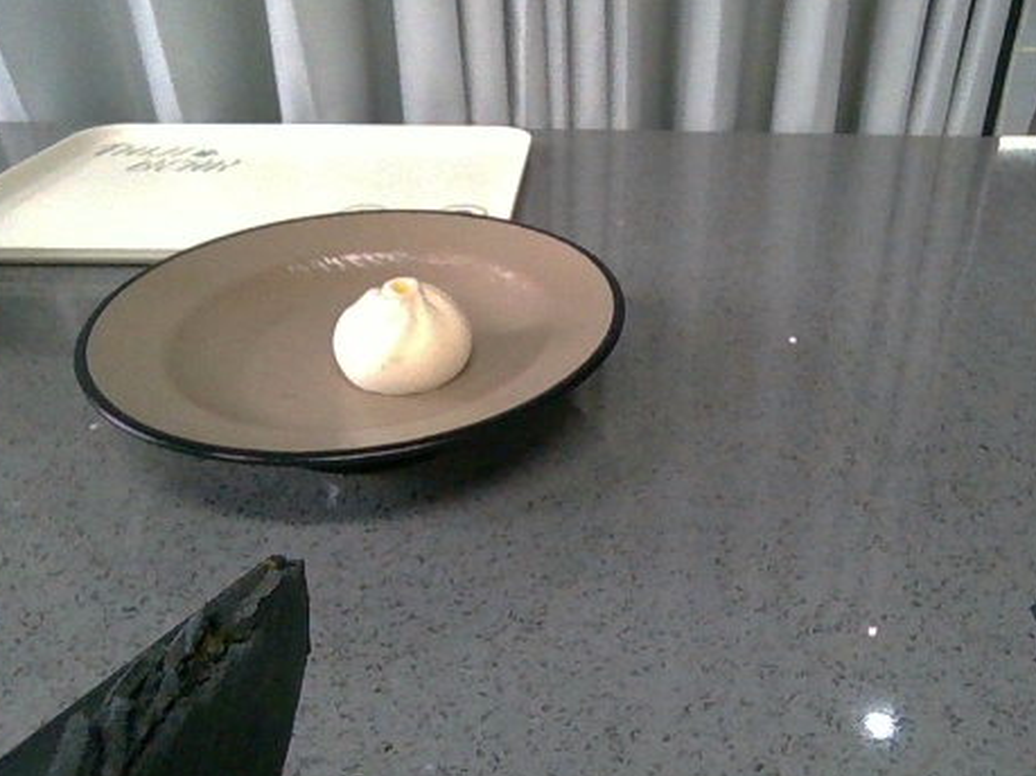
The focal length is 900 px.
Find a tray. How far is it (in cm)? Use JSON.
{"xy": [120, 192], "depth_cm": 64.3}
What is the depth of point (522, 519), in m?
0.336
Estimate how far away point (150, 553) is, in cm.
32.0
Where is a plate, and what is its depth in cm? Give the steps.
Pixel: (206, 355)
Edge pixels: (82, 384), (621, 295)
Size in the image = √((621 − 82)² + (384 − 295)²) = 546 px
Actual size ≈ 21.5 cm
Depth = focal length × actual size ÷ size in the image = 900 × 21.5 ÷ 546 = 35.4 cm
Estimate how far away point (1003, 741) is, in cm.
25.3
